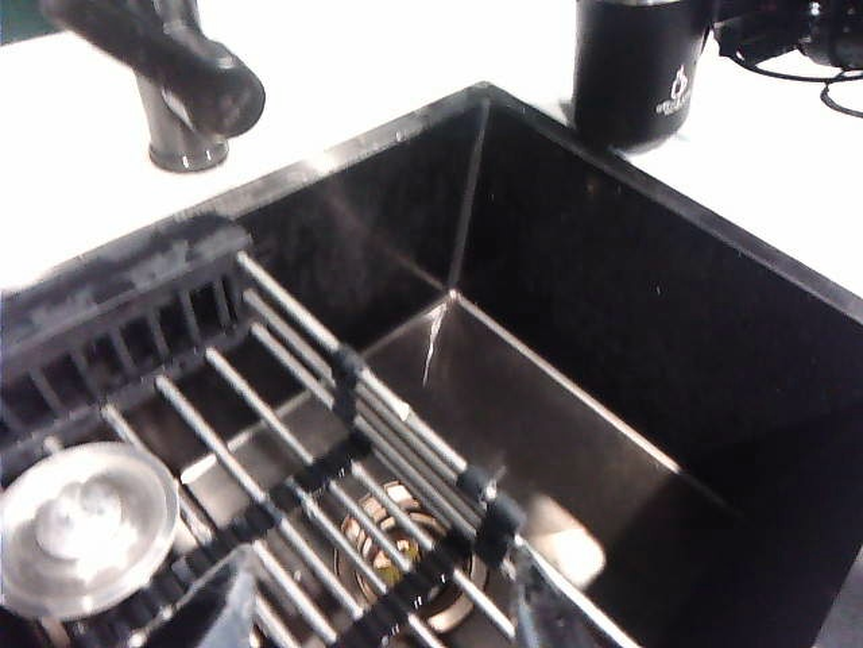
Input: Which vertical way does the arm shift, in its camera's picture, to aim straight at the mug?
Output: up
Input: how much distance between gripper fingers and the round metal drain stopper
In centimeters, please. Just the number.
Output: 25.4
Input: The gripper needs to line up with the mug; what side-to-side move does that take? In centimeters, please. Just the number. Count right as positive.
Output: 13.4
Input: Should the TCP slide left or right to align with the rack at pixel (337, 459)?
Output: left
Input: How far ahead of the fingertips is the rack, measured along the gripper's pointing direction? In centimeters, please. Just the number.
Output: 19.9
